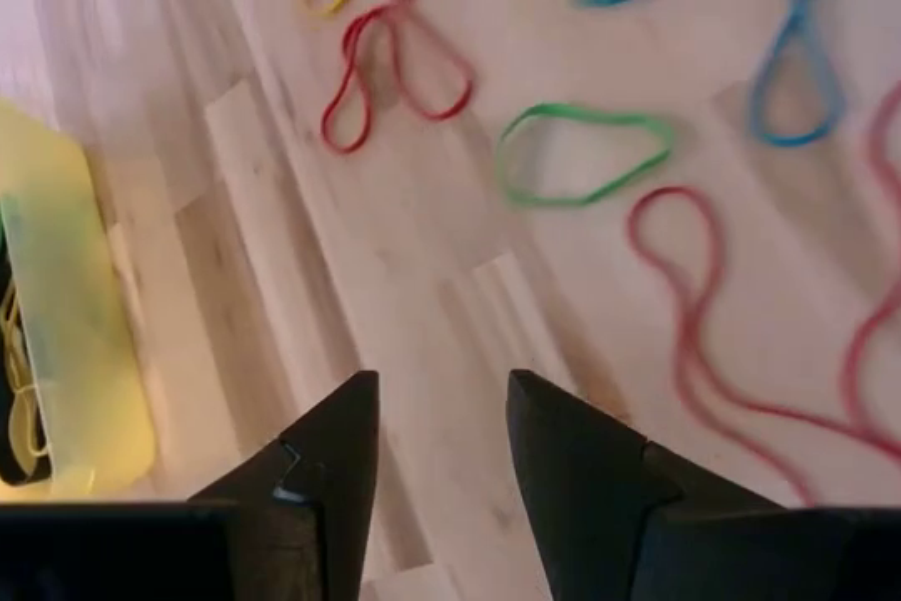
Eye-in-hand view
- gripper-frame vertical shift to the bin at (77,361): Down by 71 millimeters
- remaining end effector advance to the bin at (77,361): 164 millimeters
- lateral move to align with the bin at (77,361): Left by 187 millimeters
